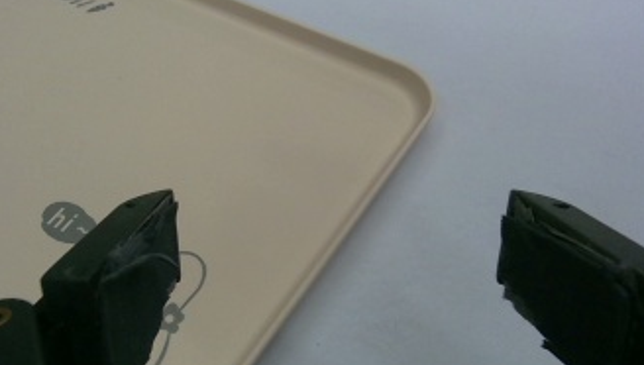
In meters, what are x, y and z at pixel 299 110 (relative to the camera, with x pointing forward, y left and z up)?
(0.245, 0.013, 0.041)

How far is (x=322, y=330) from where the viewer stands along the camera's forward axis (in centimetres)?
17.2

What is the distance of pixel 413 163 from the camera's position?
22.7cm

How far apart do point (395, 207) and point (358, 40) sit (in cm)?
13.7

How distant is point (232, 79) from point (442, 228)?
152 millimetres

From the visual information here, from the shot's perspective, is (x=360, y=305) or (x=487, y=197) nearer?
(x=360, y=305)

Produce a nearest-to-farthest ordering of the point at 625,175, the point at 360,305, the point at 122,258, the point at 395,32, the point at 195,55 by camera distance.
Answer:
the point at 122,258
the point at 360,305
the point at 625,175
the point at 195,55
the point at 395,32

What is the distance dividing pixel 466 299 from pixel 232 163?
12.9 centimetres

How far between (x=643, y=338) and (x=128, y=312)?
3.22 inches

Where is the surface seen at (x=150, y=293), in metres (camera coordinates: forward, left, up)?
(0.079, 0.033, -0.021)

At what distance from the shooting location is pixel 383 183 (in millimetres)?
211

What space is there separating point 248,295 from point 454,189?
114mm

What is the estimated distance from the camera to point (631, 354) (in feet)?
0.22

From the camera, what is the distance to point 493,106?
255 mm

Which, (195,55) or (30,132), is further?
(195,55)

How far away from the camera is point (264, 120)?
0.789 feet

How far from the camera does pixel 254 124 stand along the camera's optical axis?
0.24 m

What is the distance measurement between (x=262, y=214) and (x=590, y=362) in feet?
0.49

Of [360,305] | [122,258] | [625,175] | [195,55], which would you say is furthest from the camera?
[195,55]

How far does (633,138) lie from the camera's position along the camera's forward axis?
0.793ft

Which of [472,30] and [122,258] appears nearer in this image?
[122,258]

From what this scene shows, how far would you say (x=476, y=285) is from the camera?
18.6 centimetres

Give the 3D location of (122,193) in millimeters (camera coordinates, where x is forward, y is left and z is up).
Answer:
(207, 99, -5)
